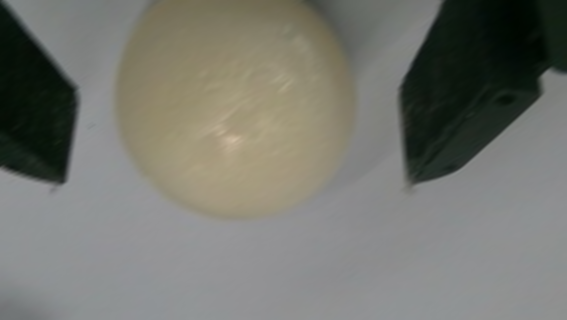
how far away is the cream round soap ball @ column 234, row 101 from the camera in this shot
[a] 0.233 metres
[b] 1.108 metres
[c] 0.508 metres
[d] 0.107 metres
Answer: d
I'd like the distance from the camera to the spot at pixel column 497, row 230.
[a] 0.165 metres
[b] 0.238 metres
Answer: a
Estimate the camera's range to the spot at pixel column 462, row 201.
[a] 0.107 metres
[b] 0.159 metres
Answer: b
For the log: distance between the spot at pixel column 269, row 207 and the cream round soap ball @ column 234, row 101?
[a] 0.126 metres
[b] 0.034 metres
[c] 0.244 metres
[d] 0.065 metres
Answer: b
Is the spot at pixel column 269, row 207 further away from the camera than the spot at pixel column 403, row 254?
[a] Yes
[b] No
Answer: b
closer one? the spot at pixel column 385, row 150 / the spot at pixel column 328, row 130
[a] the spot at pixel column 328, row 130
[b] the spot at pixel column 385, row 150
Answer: a
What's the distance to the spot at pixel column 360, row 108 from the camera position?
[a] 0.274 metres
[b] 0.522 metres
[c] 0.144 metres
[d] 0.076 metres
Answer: c
